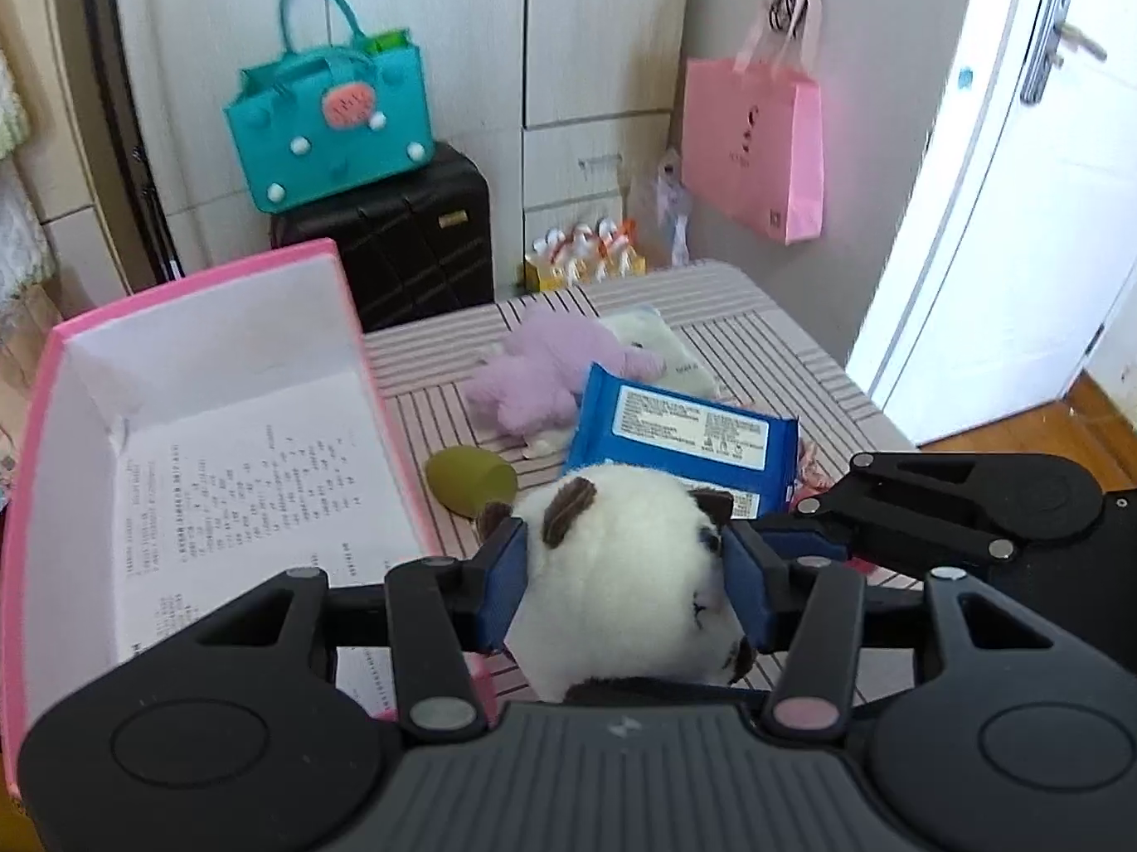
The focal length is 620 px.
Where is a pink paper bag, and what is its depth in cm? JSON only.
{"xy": [752, 132], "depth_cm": 92.8}
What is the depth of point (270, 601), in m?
0.08
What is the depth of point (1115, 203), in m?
0.92
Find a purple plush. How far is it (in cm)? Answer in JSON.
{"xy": [527, 390], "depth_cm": 35.0}
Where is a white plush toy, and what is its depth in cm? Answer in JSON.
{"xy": [624, 596], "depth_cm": 14.1}
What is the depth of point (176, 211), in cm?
84.0
